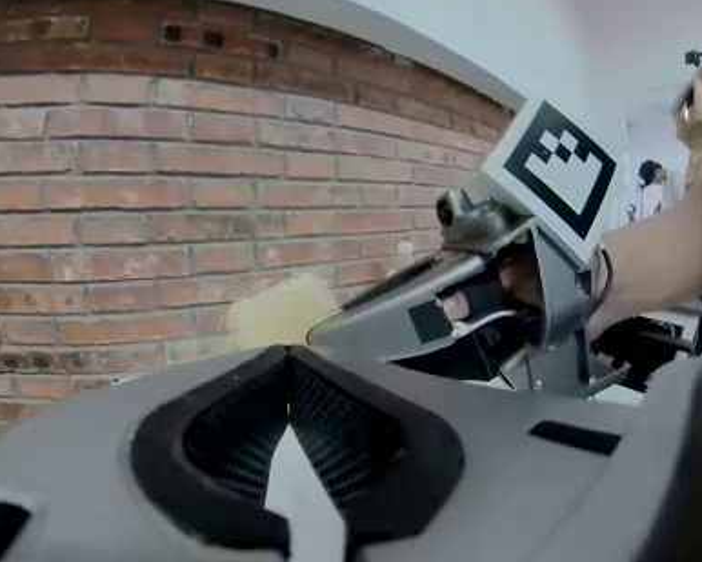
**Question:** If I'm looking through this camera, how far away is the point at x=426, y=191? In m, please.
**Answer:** ~0.735 m

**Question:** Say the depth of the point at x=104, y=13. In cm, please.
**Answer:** ~19.2 cm

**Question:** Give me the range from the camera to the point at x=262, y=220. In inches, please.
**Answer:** ~19.0 in

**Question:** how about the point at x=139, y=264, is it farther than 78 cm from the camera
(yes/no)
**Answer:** No

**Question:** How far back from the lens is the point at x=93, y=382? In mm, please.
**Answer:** ~372 mm

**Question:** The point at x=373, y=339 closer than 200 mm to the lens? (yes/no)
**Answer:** Yes

